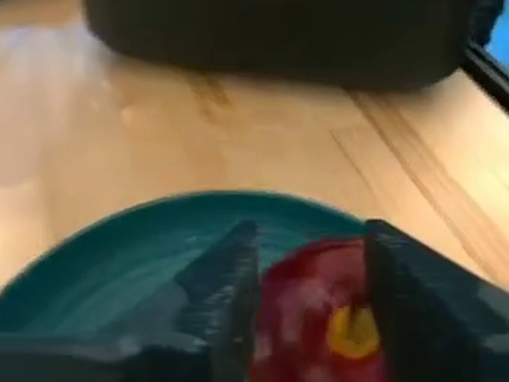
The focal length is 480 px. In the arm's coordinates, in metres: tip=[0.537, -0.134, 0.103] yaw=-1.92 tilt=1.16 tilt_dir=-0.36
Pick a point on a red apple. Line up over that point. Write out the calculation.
Red apple: pixel (306, 317)
Where the gripper would land: (303, 280)
Gap right in the picture ≈ 0.000 m
Gap up in the picture ≈ -0.009 m
Picture right, in the arm's axes = (cos(yaw), sin(yaw)) = (cos(-1.92), sin(-1.92)) = (-0.342, -0.940)
Picture up, in the arm's axes = (-sin(yaw), cos(yaw)) = (0.940, -0.342)
Move = gap right * picture right + gap up * picture up = 0.000 * (-0.342, -0.940) + (-0.009) * (0.940, -0.342) = (-0.008, 0.003) m
Target = tip + move = (0.537, -0.134) + (-0.008, 0.003) = (0.529, -0.131) m
Distance to move = sqrt((-0.008)^2 + 0.003^2) = 0.009 m
Lined up before moving (within 0.02 m)? 0.009 < 0.02, so yes
